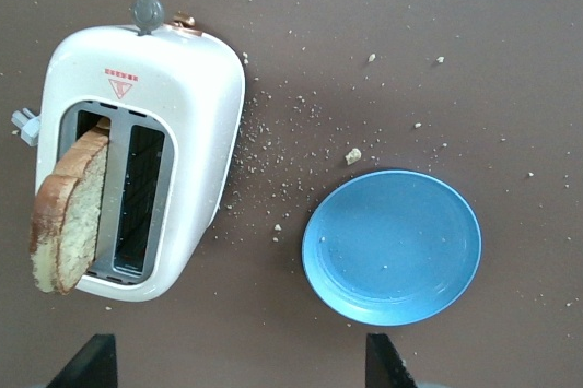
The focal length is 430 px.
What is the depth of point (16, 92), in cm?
46.9
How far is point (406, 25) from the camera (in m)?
0.41
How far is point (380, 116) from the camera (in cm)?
44.6
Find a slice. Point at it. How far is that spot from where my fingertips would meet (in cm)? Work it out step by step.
Where the fingertips would meet: at (242, 342), depth ≈ 16.4 cm
Slice: at (69, 212), depth ≈ 27.4 cm
Ahead = object depth - fingertip depth = 27.4 - 16.4 = 11.0 cm
Right of the fingertips ≈ -12.0 cm
Down from the fingertips ≈ -4.3 cm
Distance = √(ahead² + right² + down²) = √(11.0² + (-12.0)² + (-4.3)²) = 16.8 cm
